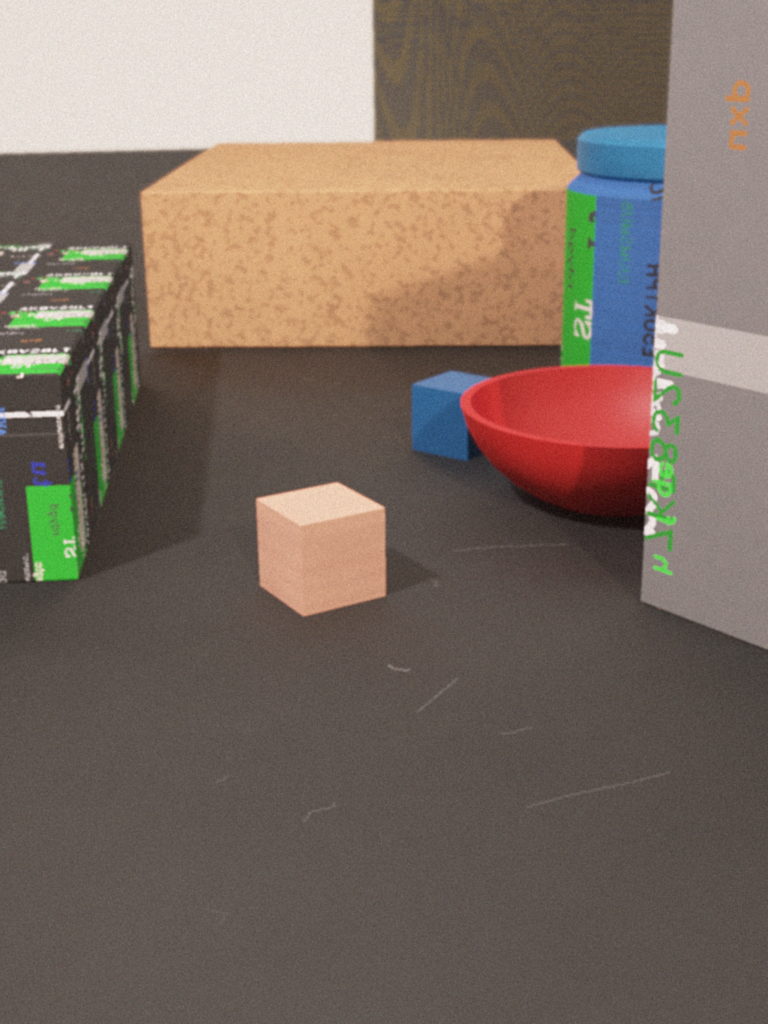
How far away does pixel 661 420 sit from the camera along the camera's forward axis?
35.3 cm

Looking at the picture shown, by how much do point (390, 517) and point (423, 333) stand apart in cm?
23.2

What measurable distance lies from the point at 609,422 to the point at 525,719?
0.639ft

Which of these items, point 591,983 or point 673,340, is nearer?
point 591,983

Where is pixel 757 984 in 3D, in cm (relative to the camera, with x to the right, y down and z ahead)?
(6.0, 7.6, 22.7)

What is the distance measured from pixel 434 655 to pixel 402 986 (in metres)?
0.124

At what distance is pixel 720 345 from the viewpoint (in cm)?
33.4

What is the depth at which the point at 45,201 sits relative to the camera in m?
1.184

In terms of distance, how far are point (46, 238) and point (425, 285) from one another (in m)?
0.437

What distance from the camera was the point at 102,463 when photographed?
0.456m

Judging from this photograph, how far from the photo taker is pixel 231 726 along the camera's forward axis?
311 mm

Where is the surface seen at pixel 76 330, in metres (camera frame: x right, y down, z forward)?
(-0.092, -0.054, 0.420)

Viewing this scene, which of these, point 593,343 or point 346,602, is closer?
point 346,602

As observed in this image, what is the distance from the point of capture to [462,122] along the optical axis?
5442 mm

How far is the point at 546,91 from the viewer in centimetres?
504.7

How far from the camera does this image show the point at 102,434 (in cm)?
45.9

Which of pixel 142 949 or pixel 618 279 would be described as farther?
pixel 618 279
